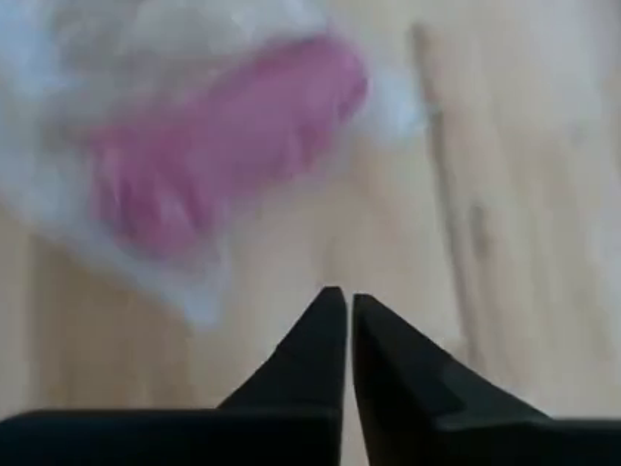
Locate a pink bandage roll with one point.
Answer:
[224, 140]

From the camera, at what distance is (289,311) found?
0.19 m

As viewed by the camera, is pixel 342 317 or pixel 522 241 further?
pixel 522 241

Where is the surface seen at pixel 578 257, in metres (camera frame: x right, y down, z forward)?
(0.140, 0.013, 0.250)

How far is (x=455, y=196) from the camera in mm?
234

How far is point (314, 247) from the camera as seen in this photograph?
0.666 feet

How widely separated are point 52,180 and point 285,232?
0.298ft

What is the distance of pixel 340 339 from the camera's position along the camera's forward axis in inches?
3.12

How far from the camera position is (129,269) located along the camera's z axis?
176 millimetres

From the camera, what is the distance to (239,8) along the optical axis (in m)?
0.22

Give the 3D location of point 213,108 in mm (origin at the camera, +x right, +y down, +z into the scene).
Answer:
(-41, -53, 201)

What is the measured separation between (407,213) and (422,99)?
0.06m

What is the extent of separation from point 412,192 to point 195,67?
0.371 ft

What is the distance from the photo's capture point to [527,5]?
28.7cm

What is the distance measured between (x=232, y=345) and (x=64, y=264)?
6.7 cm

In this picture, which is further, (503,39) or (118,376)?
(503,39)

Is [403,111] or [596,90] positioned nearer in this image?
[403,111]

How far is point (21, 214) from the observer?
16.9cm
